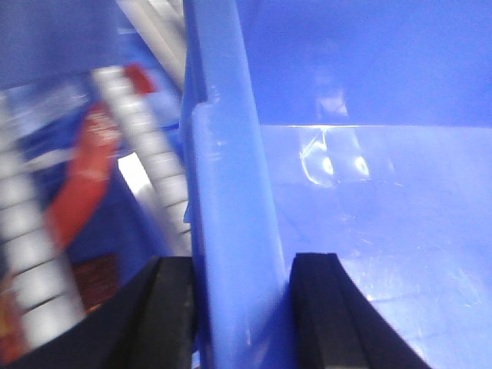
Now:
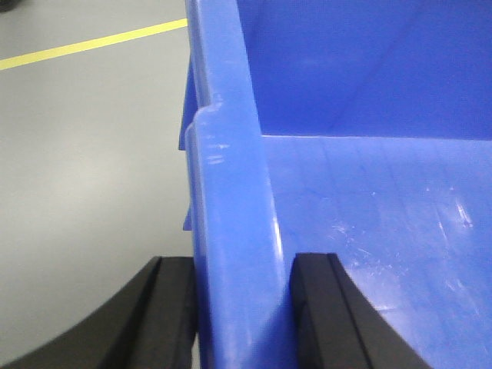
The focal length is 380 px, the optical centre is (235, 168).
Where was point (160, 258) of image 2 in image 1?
on the gripper
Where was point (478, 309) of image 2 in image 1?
[480, 296]
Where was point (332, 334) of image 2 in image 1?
on the gripper
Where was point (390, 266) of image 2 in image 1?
[392, 252]
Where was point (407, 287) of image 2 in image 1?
[410, 274]
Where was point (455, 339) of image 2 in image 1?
[456, 325]
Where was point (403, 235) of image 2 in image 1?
[407, 221]
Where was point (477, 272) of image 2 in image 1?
[480, 259]
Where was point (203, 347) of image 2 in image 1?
on the gripper
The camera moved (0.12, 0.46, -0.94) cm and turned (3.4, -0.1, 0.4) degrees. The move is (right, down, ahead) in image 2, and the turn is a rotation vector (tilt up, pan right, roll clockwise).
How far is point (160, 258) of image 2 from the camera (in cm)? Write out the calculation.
In image 1: it moves with the camera, so can't triangulate
Depth ≈ 10.5 cm
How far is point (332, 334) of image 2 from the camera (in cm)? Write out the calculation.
In image 1: it moves with the camera, so can't triangulate
Depth ≈ 7.5 cm
